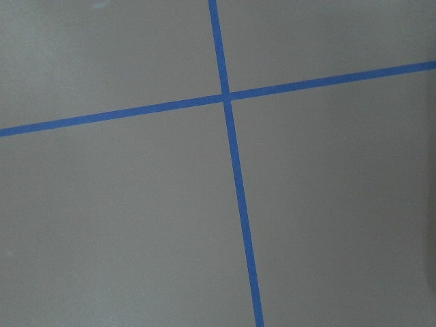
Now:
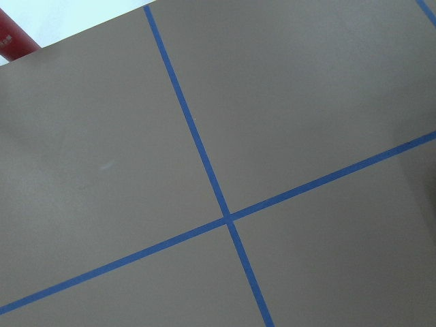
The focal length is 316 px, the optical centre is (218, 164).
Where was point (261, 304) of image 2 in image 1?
[238, 187]
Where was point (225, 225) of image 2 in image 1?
[222, 103]
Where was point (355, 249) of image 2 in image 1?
[345, 156]
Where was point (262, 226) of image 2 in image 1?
[259, 112]
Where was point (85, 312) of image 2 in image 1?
[57, 157]
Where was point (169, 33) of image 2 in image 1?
out of view
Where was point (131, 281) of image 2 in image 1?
[110, 137]
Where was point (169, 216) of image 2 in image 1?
[163, 80]
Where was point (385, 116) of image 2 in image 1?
[424, 26]
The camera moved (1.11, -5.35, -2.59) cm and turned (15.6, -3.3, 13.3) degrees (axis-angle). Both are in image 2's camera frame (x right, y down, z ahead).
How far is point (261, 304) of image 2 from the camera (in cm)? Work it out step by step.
In image 1: (238, 187)
Lens distortion: small
With the camera's turn undone = (238, 187) rotated by (-15.6, 3.3, -13.3) degrees = (273, 269)
Shift in y = 269 - 304 = -35 px
Pixels from centre = 269 - 164 = 105 px
Depth = (focal length × move down - pixels from centre × move ahead) / shift = (316 × (-5.35) - 105 × (-2.59)) / (-35) = (-1690.6 - (-271.95)) / (-35) = -1418.65 / (-35) = 40.5 cm
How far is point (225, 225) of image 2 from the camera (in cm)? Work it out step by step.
In image 1: (222, 103)
Lens distortion: small
With the camera's turn undone = (222, 103) rotated by (-15.6, 3.3, -13.3) degrees = (236, 188)
Shift in y = 188 - 225 = -37 px
Pixels from centre = 188 - 164 = 24 px
Depth = (focal length × move down - pixels from centre × move ahead) / shift = (316 × (-5.35) - 24 × (-2.59)) / (-37) = (-1690.6 - (-62.16)) / (-37) = -1628.44 / (-37) = 44.0 cm
